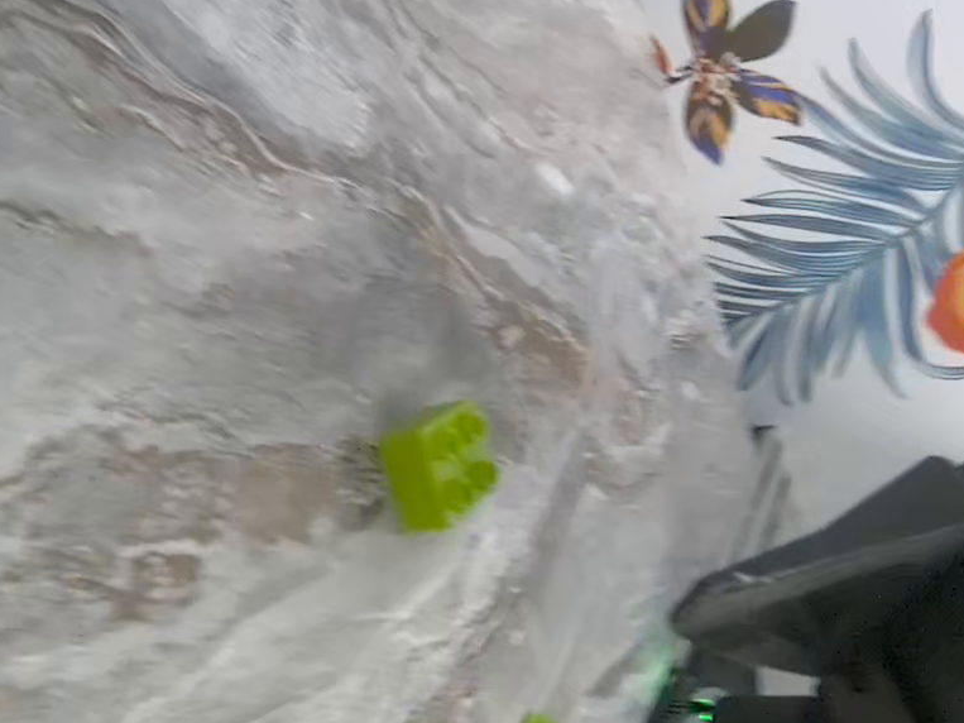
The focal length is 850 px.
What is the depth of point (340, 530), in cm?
25.0
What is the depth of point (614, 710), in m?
0.378
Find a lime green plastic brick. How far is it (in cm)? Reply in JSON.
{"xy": [437, 456], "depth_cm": 27.2}
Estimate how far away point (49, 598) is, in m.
0.176
